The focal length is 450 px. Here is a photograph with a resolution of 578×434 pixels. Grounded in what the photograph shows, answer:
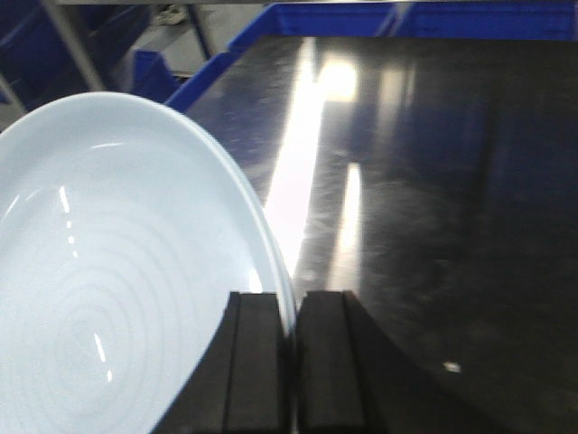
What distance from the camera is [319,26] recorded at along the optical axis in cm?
104.6

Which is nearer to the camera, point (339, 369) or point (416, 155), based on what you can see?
point (339, 369)

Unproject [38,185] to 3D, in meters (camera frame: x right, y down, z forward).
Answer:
(-0.100, -0.007, 0.180)

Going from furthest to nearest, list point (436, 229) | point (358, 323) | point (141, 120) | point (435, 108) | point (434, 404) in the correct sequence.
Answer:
point (435, 108), point (436, 229), point (141, 120), point (358, 323), point (434, 404)

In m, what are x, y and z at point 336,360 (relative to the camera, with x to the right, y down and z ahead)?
(0.009, 0.029, 0.083)

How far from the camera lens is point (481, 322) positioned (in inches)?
12.61

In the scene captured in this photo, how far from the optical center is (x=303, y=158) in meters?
0.489

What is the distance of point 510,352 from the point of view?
30.0 cm

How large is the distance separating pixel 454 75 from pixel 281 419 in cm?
57.4

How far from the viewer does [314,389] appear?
76 mm

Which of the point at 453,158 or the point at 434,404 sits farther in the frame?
the point at 453,158

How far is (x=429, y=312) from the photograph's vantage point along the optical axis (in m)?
0.332

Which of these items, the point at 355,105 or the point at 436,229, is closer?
the point at 436,229

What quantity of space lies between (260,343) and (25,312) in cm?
13.2

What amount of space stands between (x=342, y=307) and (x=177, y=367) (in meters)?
0.077

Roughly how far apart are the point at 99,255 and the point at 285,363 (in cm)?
10.7

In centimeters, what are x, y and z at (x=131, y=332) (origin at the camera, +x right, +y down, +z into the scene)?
(-5.5, 4.6, 15.8)

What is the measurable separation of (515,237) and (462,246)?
0.140 ft

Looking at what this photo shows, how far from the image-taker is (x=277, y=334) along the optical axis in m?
0.090

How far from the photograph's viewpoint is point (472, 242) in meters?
0.373

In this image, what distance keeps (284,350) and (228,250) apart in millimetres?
61

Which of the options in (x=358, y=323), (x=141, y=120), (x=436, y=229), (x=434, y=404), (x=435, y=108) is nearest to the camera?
(x=434, y=404)

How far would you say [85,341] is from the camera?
164mm
